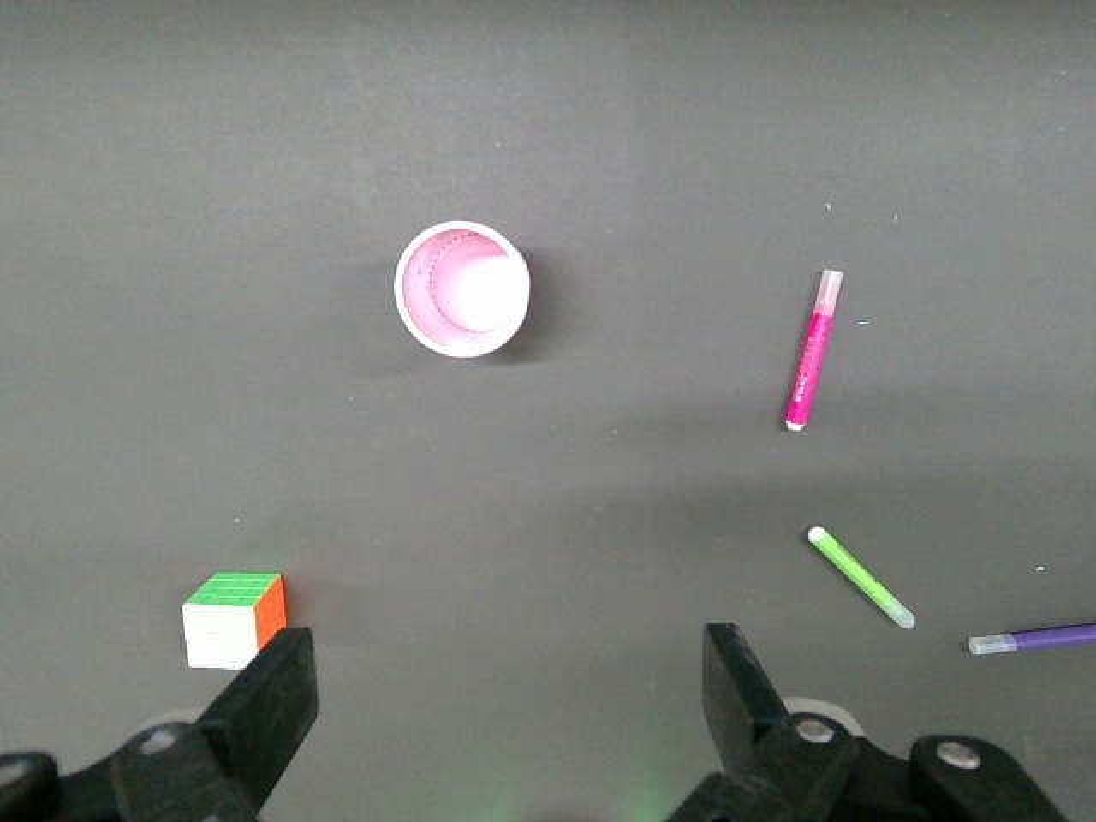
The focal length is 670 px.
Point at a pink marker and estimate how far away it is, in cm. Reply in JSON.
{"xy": [816, 343], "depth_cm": 53.8}
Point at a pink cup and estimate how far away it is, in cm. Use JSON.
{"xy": [463, 274], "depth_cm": 53.3}
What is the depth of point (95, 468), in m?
0.581
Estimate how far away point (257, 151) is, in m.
0.516
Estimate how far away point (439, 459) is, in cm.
57.5
